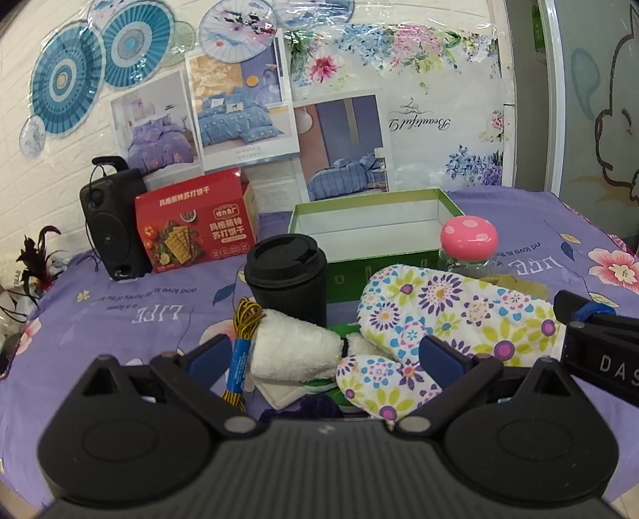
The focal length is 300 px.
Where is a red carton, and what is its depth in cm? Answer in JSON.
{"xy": [194, 227], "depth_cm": 51.4}
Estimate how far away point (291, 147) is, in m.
0.555
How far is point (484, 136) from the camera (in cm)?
56.9
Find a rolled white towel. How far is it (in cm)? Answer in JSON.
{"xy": [292, 349], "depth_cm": 25.1}
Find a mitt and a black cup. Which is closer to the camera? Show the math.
Mitt: pixel (439, 315), depth ≈ 22.7 cm
Black cup: pixel (286, 274), depth ≈ 27.6 cm
Compare the depths: 22.7 < 27.6
Answer: mitt
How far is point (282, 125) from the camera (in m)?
0.536
